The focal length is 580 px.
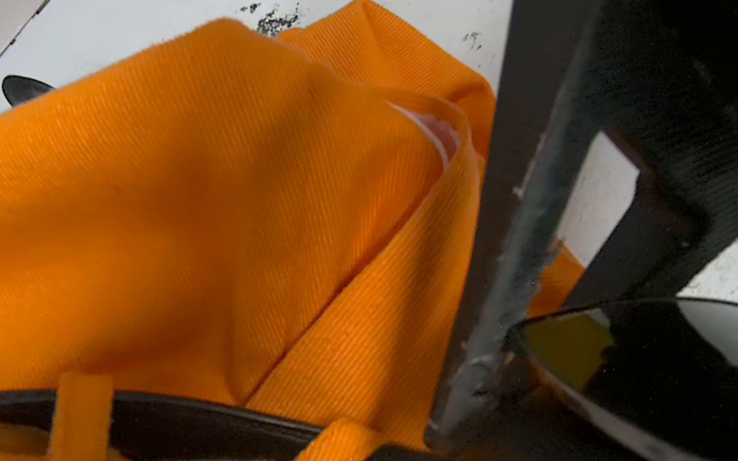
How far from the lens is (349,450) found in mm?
127

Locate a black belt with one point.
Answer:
(159, 426)

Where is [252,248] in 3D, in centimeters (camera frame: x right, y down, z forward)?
(-3.3, 0.6, 16.4)

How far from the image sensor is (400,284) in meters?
0.145

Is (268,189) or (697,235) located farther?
(268,189)

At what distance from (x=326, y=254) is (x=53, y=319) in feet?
0.267

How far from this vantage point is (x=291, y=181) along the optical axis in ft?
0.523

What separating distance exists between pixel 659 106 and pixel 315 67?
0.092 metres

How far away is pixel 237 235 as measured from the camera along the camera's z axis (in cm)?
16.5

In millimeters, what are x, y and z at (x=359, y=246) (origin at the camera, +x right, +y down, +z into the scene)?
(-3, 5, 158)

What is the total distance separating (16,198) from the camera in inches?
5.99

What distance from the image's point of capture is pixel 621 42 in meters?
0.087

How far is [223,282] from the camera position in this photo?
0.554 feet

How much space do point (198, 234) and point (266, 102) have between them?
0.040m

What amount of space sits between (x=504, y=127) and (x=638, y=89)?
2.0cm

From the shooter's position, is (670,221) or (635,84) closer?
(635,84)

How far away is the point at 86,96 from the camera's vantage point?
154mm

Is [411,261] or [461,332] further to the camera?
[411,261]
